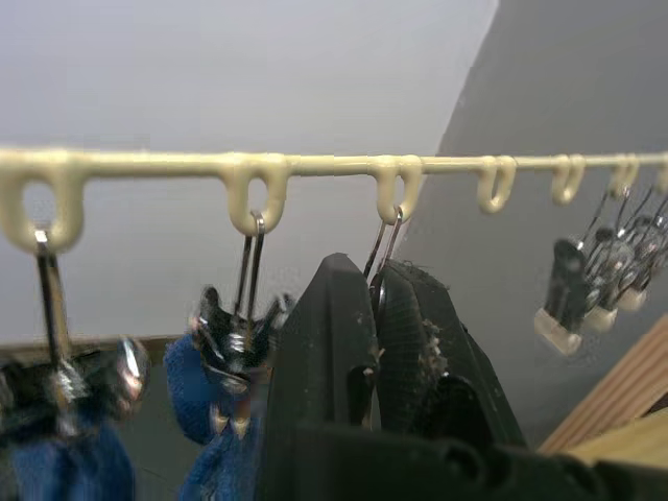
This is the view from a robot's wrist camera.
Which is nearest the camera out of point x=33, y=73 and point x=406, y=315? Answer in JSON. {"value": "point x=406, y=315"}
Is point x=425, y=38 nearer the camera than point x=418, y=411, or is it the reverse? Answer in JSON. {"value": "point x=418, y=411"}
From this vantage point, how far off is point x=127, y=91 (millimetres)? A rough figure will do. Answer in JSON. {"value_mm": 584}
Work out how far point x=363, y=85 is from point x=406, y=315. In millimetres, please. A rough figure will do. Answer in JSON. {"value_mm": 685}
